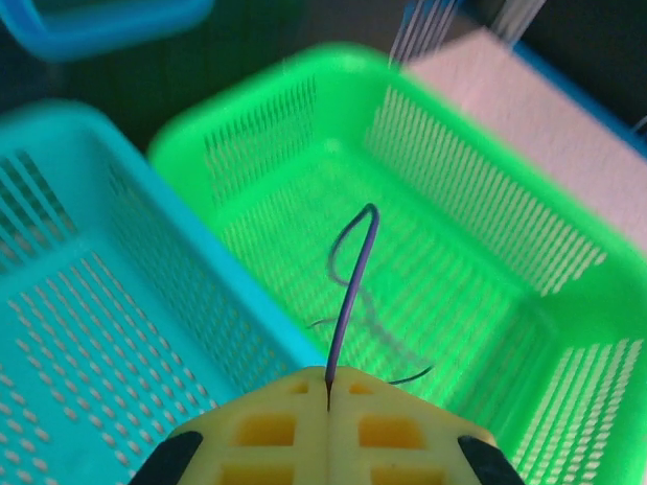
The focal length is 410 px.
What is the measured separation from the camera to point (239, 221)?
370 mm

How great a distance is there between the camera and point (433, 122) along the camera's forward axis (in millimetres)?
375

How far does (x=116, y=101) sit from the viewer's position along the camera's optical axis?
0.298 metres

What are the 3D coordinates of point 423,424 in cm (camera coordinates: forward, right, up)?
(6.7, 1.7, -3.0)

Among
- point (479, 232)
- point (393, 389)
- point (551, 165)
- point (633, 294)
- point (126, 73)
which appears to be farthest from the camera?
point (551, 165)

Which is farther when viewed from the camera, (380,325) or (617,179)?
(617,179)

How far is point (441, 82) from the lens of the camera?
1.823 ft

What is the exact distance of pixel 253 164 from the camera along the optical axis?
36.7 cm

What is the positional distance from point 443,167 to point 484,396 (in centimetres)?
20.8

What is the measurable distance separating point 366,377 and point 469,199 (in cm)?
33.9

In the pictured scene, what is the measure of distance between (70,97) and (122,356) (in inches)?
7.22

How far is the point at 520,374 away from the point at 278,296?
22.3 cm

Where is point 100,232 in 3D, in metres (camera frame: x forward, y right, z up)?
(0.320, -0.176, 0.008)

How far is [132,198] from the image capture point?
0.265m

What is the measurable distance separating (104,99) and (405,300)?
0.951 feet

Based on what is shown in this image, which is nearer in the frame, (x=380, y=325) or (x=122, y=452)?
(x=122, y=452)

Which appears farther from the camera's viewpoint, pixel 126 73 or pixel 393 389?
pixel 126 73

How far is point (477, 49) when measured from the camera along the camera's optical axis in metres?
0.618

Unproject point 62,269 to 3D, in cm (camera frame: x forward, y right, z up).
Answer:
(31.2, -20.2, -2.1)

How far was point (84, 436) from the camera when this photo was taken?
0.264 metres

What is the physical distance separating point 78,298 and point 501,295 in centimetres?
36.8

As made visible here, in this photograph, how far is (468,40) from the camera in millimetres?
626

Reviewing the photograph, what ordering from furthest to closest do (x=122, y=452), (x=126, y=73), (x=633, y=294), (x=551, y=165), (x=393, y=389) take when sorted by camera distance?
(x=551, y=165), (x=633, y=294), (x=126, y=73), (x=122, y=452), (x=393, y=389)
